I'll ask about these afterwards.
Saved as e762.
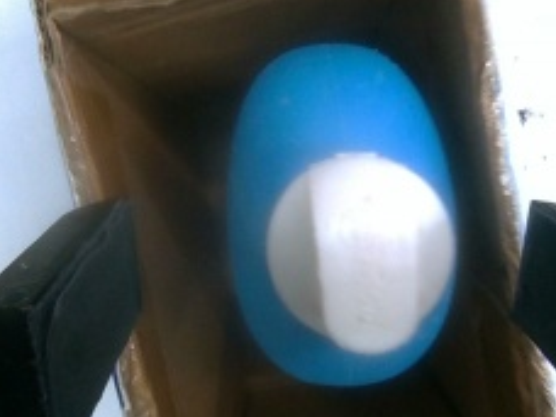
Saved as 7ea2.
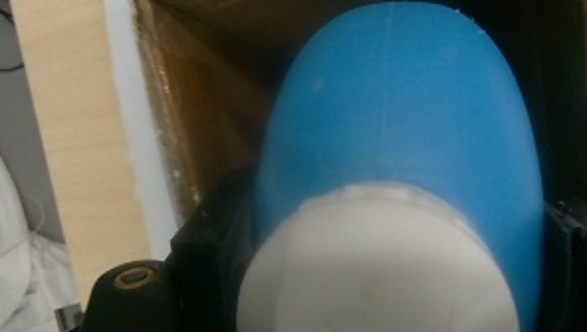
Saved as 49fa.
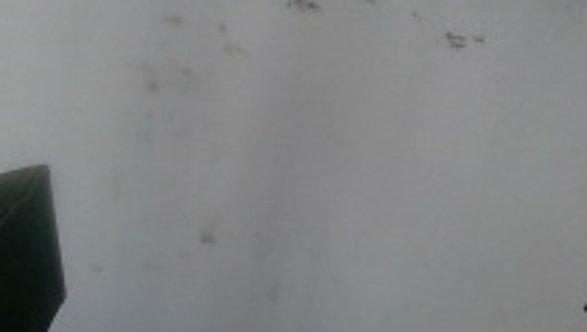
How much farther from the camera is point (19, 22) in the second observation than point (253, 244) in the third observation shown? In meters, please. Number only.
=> 0.048
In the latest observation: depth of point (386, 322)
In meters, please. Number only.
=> 0.285
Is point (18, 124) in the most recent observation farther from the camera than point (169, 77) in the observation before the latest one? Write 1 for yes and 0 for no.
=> 1
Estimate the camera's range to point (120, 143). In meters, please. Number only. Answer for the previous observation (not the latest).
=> 0.311
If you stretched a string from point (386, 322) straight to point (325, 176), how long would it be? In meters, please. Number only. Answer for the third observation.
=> 0.075
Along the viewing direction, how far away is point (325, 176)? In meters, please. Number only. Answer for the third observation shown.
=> 0.278
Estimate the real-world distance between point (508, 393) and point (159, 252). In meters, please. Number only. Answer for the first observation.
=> 0.105
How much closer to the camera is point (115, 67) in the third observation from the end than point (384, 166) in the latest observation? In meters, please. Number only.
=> 0.121
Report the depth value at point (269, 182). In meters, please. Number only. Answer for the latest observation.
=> 0.279
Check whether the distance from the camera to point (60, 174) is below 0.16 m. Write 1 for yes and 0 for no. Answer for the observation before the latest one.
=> 0
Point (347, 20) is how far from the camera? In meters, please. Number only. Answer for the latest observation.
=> 0.268
